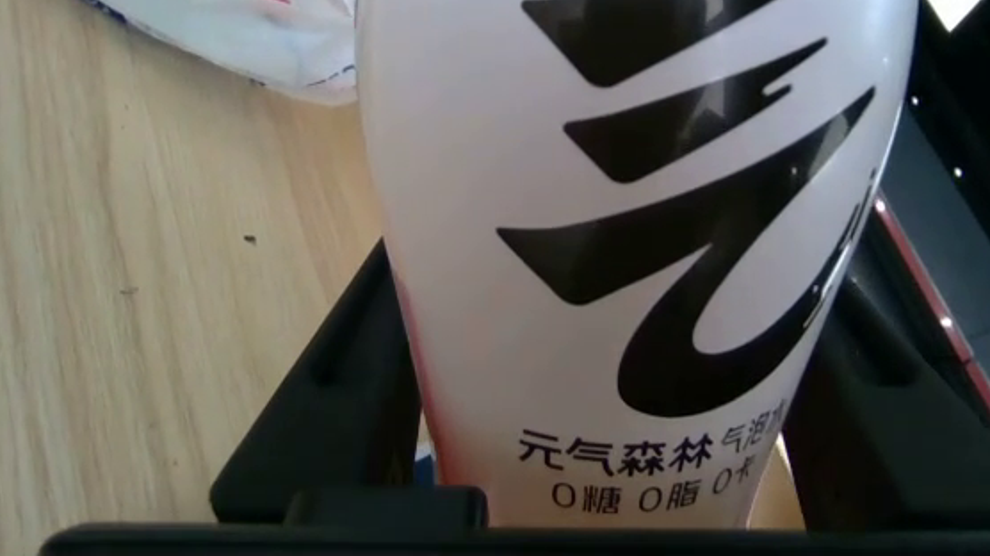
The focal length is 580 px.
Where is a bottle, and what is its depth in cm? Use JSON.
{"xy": [632, 68], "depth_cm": 5.5}
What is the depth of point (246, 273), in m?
0.220
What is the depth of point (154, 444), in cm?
15.8
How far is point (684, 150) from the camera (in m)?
0.058
